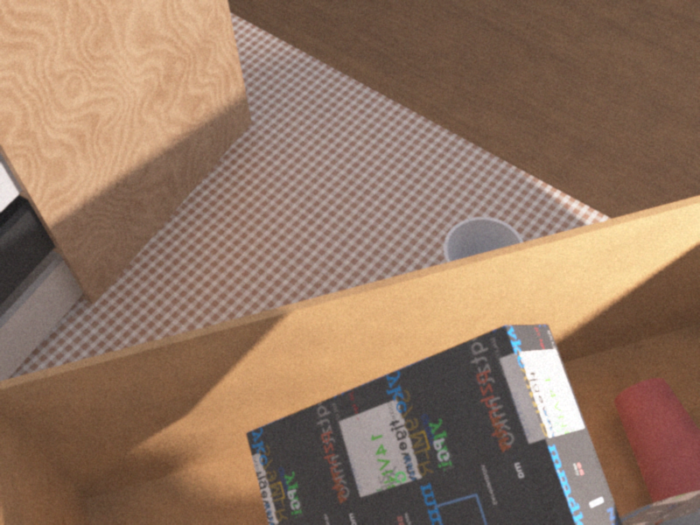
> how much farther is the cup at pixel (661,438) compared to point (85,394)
9.2 cm
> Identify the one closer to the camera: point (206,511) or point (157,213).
Point (206,511)
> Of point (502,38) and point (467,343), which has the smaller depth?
Point (467,343)
